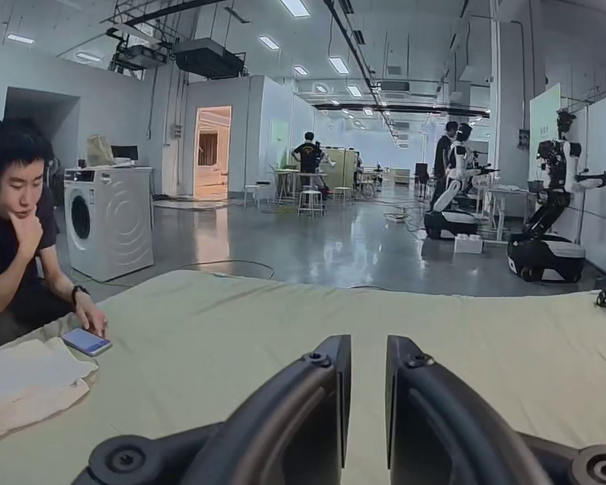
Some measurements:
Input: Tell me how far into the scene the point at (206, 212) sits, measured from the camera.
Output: 5.68 meters.
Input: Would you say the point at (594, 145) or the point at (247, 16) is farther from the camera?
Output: The point at (247, 16).
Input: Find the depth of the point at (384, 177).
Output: 6.55 meters.
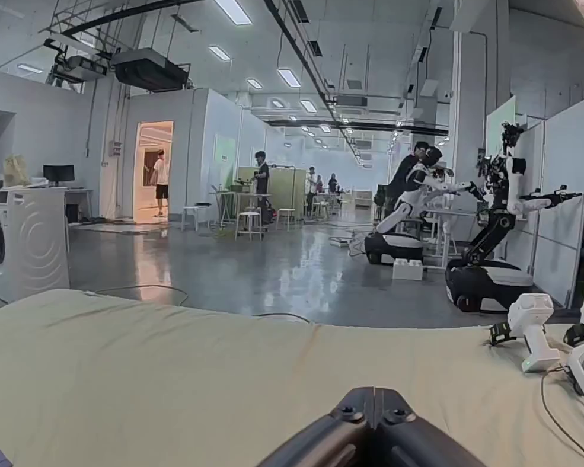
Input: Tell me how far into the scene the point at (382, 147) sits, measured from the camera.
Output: 6.72 meters.
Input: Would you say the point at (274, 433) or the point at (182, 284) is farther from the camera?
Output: The point at (182, 284).
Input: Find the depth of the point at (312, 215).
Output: 6.81 meters.
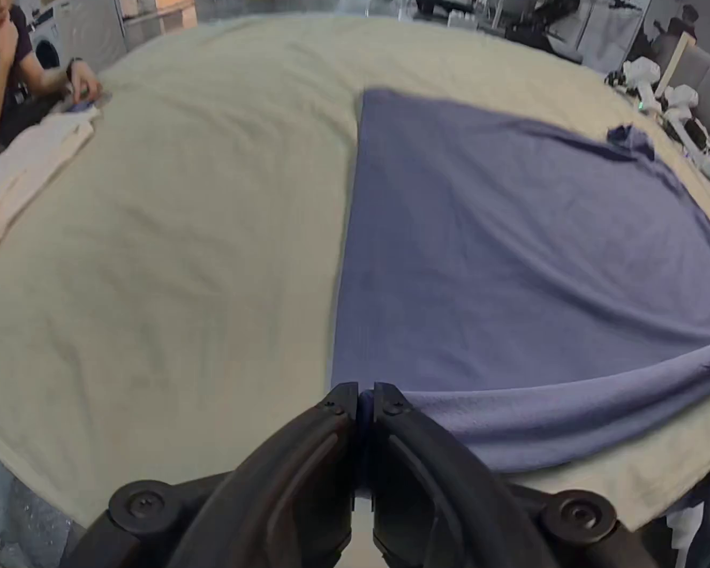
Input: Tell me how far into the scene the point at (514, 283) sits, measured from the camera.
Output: 0.21 meters.
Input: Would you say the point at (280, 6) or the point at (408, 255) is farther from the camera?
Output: The point at (280, 6).
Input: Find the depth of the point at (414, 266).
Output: 0.22 meters.
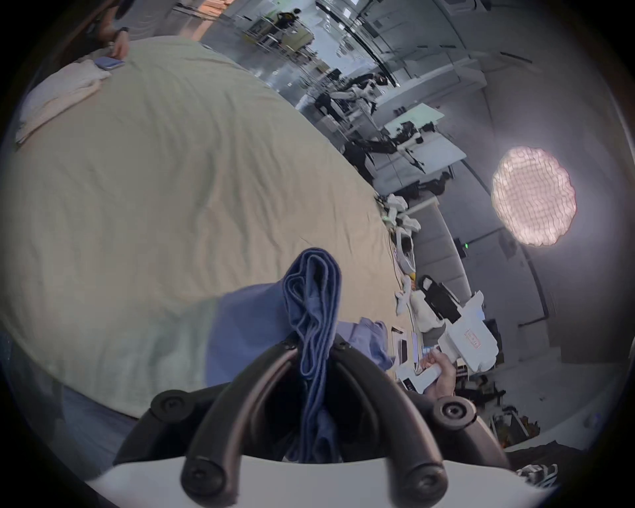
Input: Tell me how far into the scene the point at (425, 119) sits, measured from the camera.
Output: 2.71 meters.
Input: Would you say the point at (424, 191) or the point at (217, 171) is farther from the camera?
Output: The point at (424, 191).
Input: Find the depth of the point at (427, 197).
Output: 3.16 meters.
